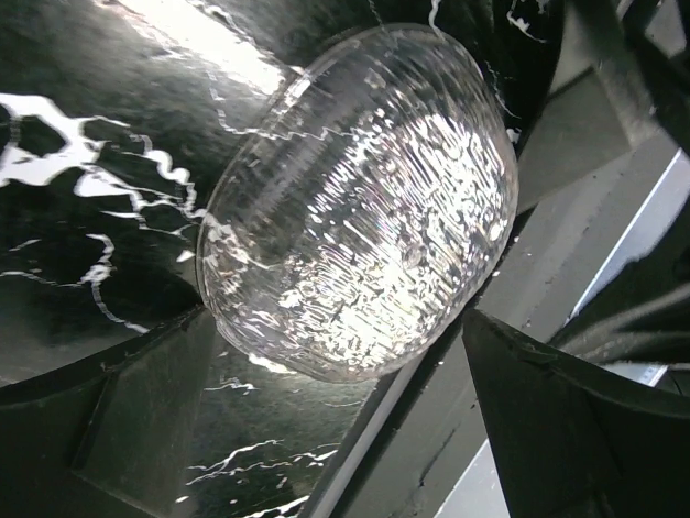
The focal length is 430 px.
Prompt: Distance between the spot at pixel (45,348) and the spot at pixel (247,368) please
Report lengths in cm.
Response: They're about 7.1 cm apart.

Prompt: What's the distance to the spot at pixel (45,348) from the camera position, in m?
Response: Looks like 0.127 m.

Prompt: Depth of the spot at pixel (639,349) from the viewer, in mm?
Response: About 148 mm.

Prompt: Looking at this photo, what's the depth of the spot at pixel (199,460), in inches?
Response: Somewhere near 7.3 in.

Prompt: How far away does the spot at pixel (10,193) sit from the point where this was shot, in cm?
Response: Approximately 10.6 cm.

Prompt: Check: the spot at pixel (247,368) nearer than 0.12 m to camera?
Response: nope

